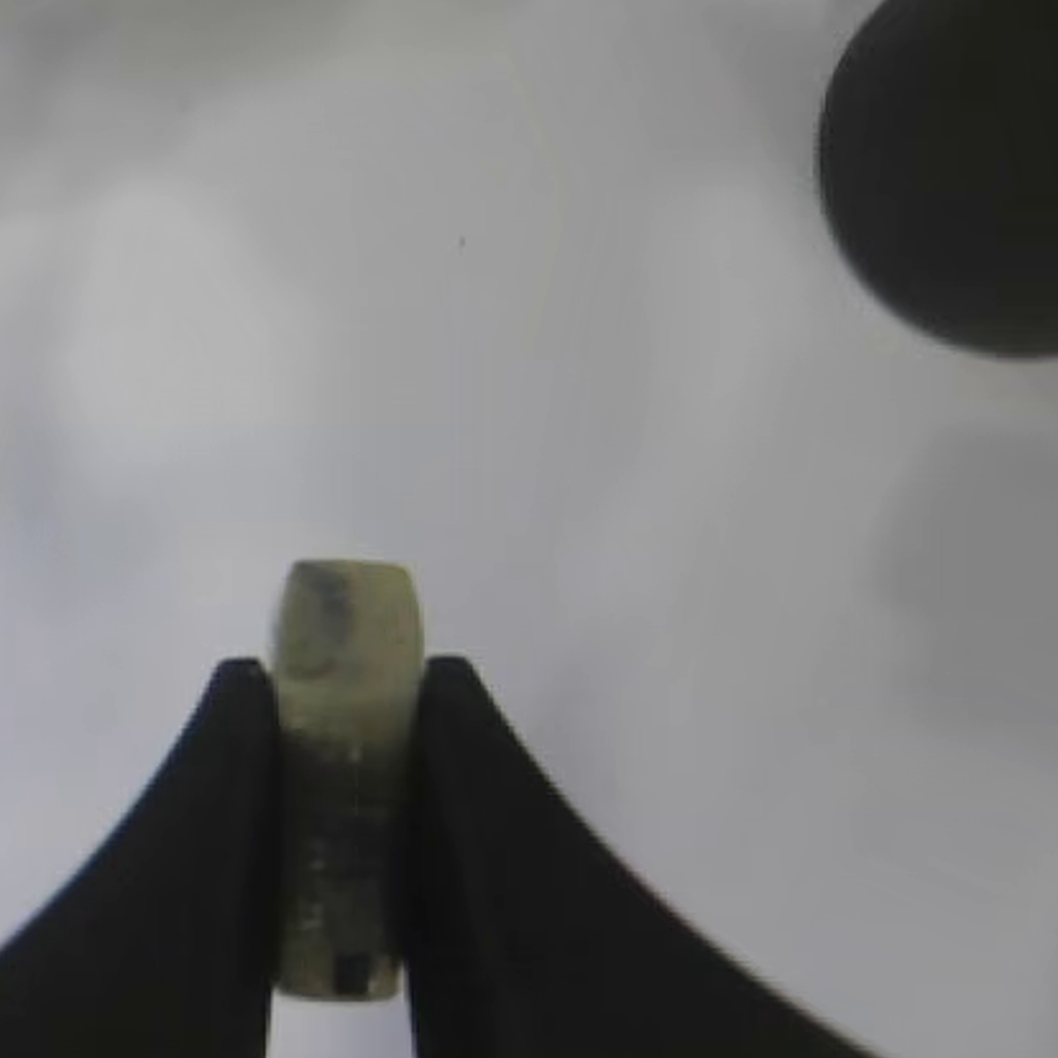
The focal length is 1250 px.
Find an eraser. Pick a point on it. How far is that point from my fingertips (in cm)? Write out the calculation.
Where the fingertips would meet: at (335, 695), depth ≈ 12.1 cm
Eraser: at (343, 739), depth ≈ 10.2 cm
Forward = object depth − fingertip depth = 10.2 − 12.1 = -1.9 cm
Right of the fingertips ≈ 0.1 cm
Down from the fingertips ≈ 0.0 cm
Straight-line distance = √(forward² + right² + down²) = √((-1.9)² + 0.1² + 0.0²) = 1.9 cm
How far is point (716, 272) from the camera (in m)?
0.250
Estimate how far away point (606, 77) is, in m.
0.251
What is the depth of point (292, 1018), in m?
0.259
